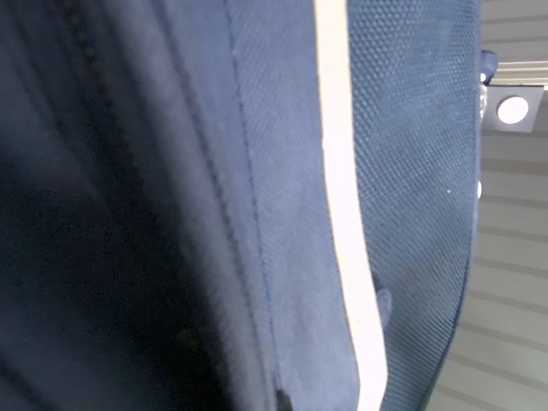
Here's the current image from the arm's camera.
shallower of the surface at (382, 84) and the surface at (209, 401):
The surface at (209, 401)
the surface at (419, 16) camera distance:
114 mm
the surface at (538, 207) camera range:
695 mm
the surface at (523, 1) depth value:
585 mm
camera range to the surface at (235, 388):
80 mm
